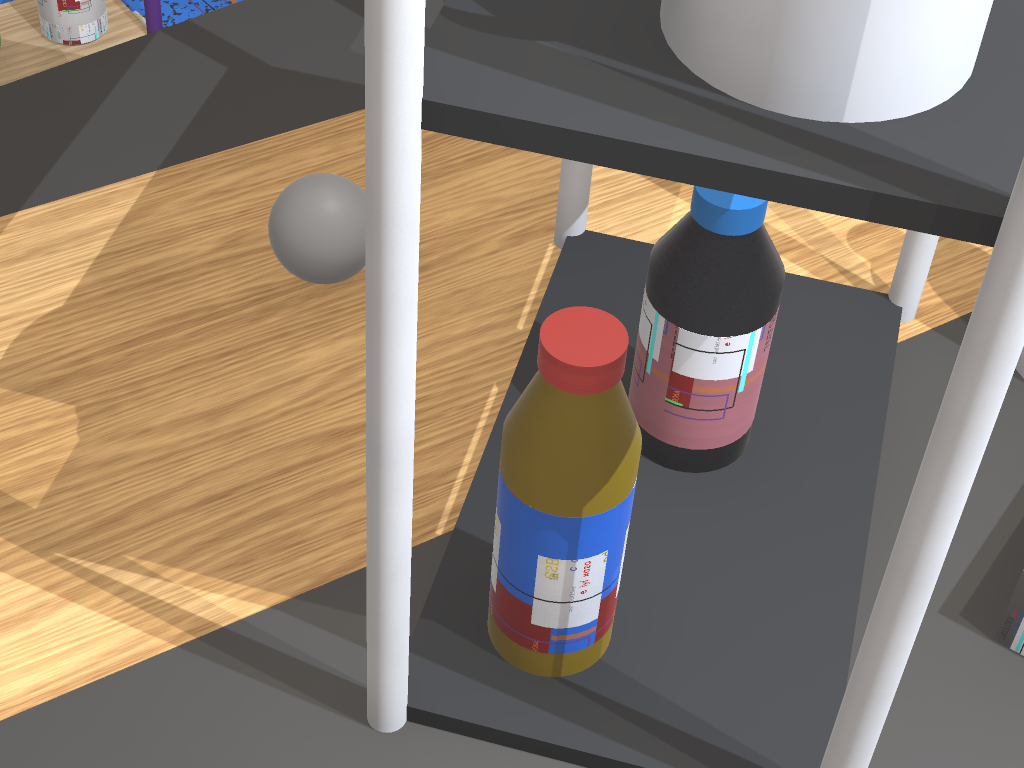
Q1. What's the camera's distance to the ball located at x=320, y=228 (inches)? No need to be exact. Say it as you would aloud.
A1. thirty-one inches

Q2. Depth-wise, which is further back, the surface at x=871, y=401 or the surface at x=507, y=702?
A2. the surface at x=871, y=401

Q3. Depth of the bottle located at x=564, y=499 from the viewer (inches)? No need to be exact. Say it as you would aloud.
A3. twenty-three inches

